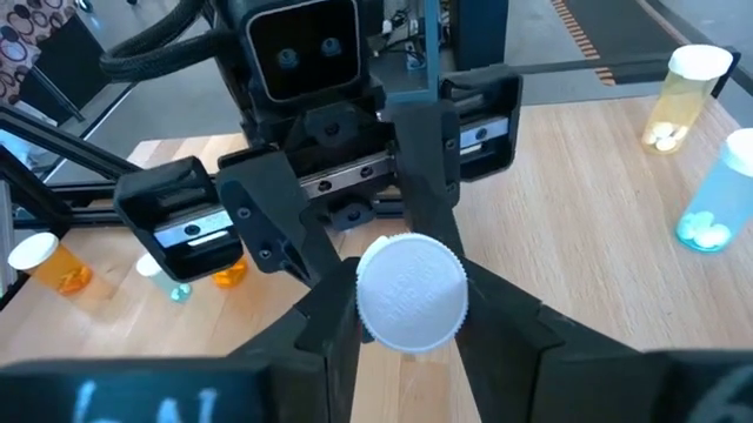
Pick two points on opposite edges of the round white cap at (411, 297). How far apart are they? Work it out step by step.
Real size ≈ 2.7 cm
Opposite edges: (411, 233), (411, 353)
Size in the image = 353 - 233 = 120 px
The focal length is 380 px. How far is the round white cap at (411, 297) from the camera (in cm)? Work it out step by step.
Depth = focal length × real size / size in the image = 380 × 2.7 / 120 = 8.6 cm
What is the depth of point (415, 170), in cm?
15.2
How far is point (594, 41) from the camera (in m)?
2.245
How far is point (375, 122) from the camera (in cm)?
18.0
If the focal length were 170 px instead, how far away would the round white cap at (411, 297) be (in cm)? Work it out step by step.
Depth = focal length × real size / size in the image = 170 × 2.7 / 120 = 3.8 cm
